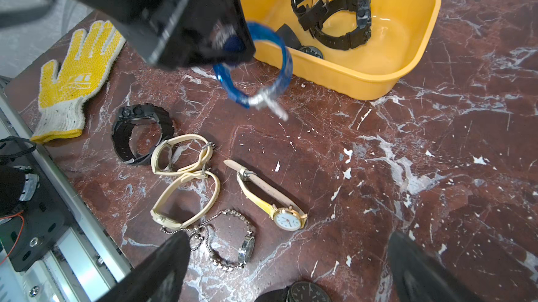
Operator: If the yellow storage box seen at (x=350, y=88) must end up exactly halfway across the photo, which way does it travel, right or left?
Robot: left
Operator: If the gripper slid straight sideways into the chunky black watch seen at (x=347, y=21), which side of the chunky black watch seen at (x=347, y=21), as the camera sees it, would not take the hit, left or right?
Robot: right
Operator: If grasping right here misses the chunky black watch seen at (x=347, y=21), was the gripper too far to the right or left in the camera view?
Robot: left
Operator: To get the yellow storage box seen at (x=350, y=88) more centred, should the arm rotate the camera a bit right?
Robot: yes
